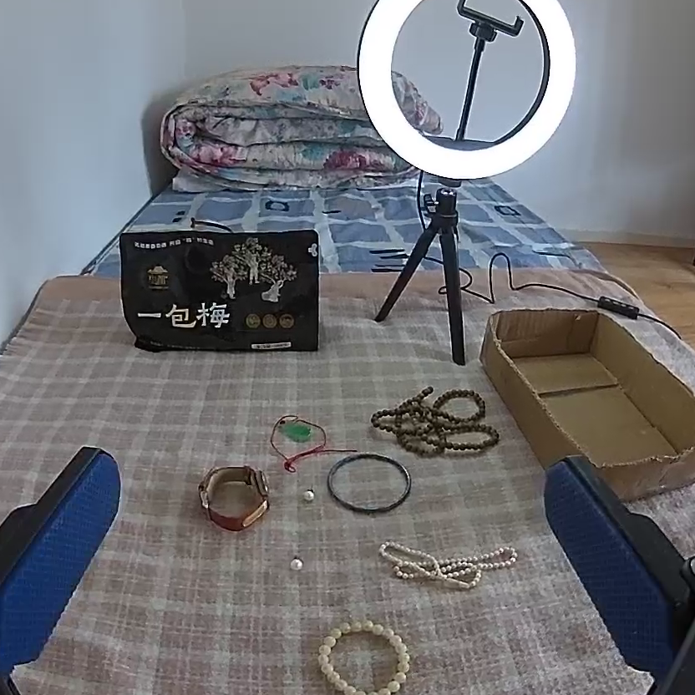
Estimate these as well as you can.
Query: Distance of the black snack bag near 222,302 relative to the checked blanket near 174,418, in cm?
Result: 15.6 cm
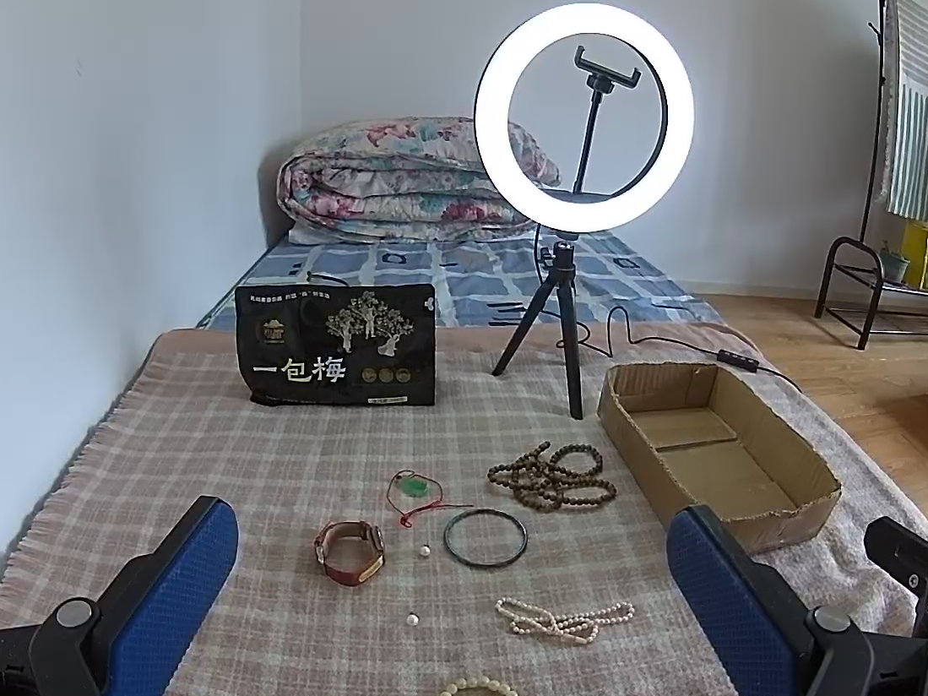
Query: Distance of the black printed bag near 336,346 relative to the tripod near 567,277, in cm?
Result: 28.2 cm
